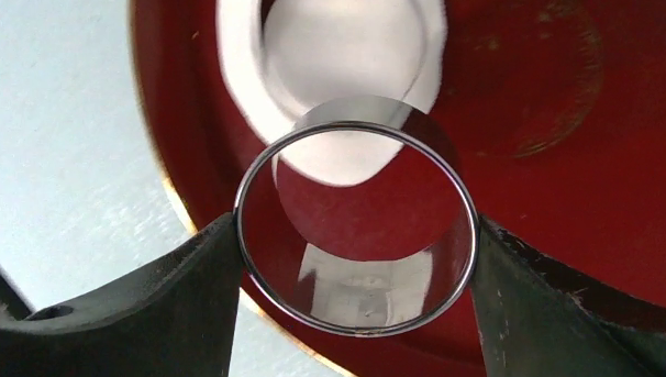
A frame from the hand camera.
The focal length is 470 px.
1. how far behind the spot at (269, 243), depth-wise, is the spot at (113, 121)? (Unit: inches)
3.7
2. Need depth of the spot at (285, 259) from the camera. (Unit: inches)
6.2
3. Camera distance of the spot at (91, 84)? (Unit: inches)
9.6
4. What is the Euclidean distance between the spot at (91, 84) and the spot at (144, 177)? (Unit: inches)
2.1
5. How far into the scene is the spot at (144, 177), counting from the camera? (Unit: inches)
10.0
